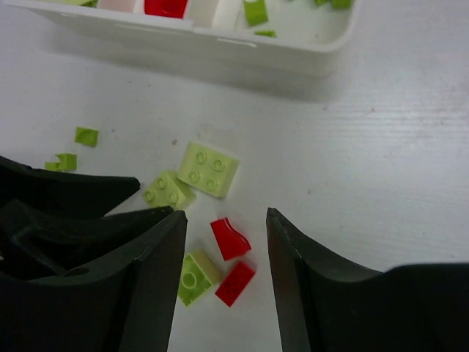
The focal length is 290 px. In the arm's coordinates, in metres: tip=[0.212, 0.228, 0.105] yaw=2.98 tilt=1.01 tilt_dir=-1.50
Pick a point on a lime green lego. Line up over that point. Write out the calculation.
Lime green lego: pixel (209, 170)
Where the gripper would land: (267, 211)
Gap right in the image ≈ -0.040 m
Gap up in the image ≈ 0.032 m
Image right, in the arm's axes = (cos(yaw), sin(yaw)) = (cos(2.98), sin(2.98)) = (-0.987, 0.161)
Image up, in the arm's axes = (-sin(yaw), cos(yaw)) = (-0.161, -0.987)
Move = gap right × image right + gap up × image up = -0.040 × (-0.987, 0.161) + 0.032 × (-0.161, -0.987) = (0.034, -0.038) m
Target = tip + move = (0.212, 0.228) + (0.034, -0.038) = (0.246, 0.190) m
Length of the move = √(0.034² + (-0.038)²) = 0.051 m
Already lined up (within 0.02 m)? 0.051 ≥ 0.02, so no
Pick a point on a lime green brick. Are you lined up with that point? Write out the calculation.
Lime green brick: pixel (85, 136)
Where the gripper would land: (267, 211)
Gap right in the image ≈ -0.176 m
Gap up in the image ≈ 0.074 m
Image right, in the arm's axes = (cos(yaw), sin(yaw)) = (cos(2.98), sin(2.98)) = (-0.987, 0.161)
Image up, in the arm's axes = (-sin(yaw), cos(yaw)) = (-0.161, -0.987)
Move = gap right × image right + gap up × image up = -0.176 × (-0.987, 0.161) + 0.074 × (-0.161, -0.987) = (0.162, -0.101) m
Target = tip + move = (0.212, 0.228) + (0.162, -0.101) = (0.374, 0.127) m
Length of the move = √(0.162² + (-0.101)²) = 0.191 m
Lined up (within 0.02 m)? 0.191 ≥ 0.02, so no
